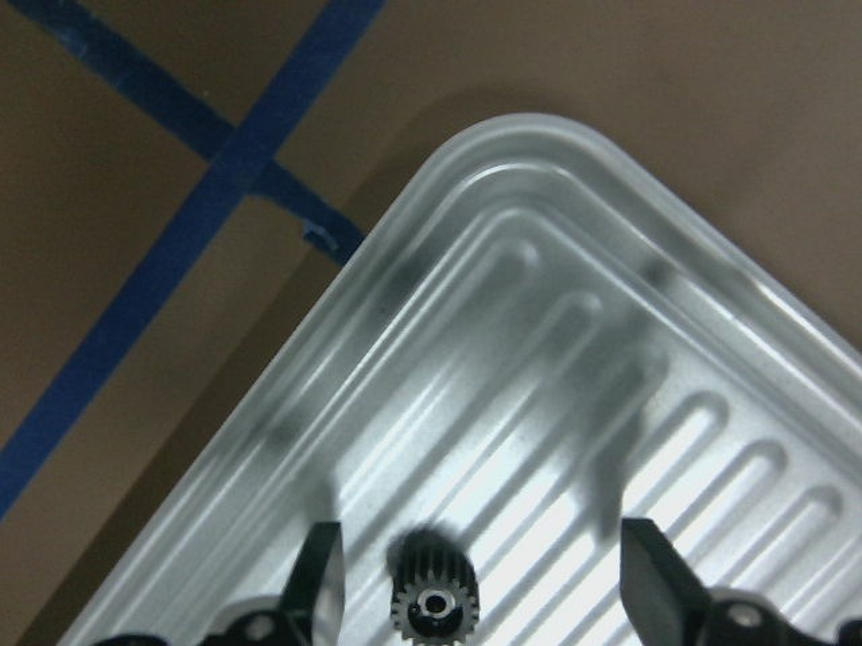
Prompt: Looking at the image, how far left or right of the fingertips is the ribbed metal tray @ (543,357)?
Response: 1.4 cm right

